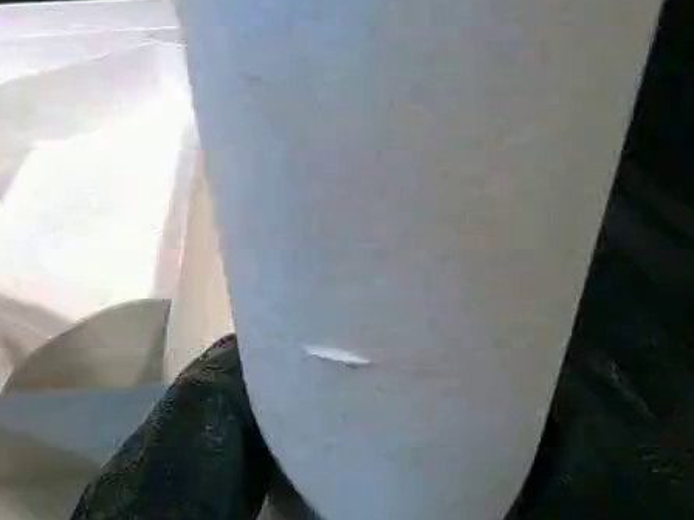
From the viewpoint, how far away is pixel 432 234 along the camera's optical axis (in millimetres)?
58

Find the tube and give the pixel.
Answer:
[412, 237]

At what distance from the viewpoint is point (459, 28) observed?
0.05m

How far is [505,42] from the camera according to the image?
4.9 centimetres

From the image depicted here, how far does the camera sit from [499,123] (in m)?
0.05

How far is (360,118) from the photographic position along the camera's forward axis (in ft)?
0.17

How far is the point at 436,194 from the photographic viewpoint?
0.184 ft

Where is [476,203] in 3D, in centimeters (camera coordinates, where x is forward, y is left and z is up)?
(5.7, -1.2, 0.5)

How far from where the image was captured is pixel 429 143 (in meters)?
0.05

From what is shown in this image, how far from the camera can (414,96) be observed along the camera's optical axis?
5.2 cm
